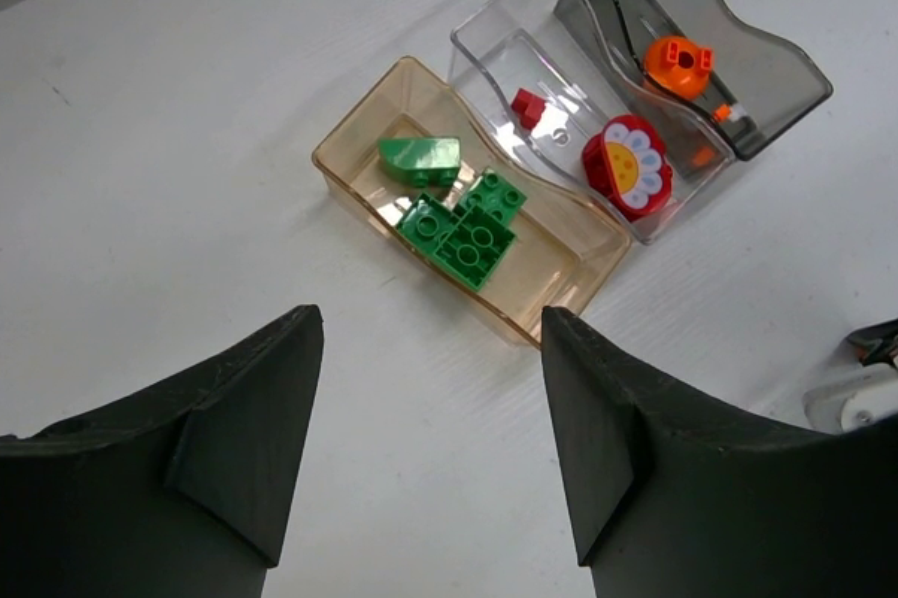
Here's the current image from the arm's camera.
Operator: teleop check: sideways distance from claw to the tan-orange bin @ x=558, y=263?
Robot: 7.6 cm to the right
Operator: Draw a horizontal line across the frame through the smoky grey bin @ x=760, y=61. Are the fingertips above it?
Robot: no
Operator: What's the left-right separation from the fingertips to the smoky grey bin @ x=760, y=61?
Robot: 20.6 cm to the right
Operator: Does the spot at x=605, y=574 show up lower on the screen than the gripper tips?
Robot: yes
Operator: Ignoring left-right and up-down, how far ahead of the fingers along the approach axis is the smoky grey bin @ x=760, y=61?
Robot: roughly 25.0 cm
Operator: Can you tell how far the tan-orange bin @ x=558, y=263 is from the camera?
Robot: roughly 37.4 cm
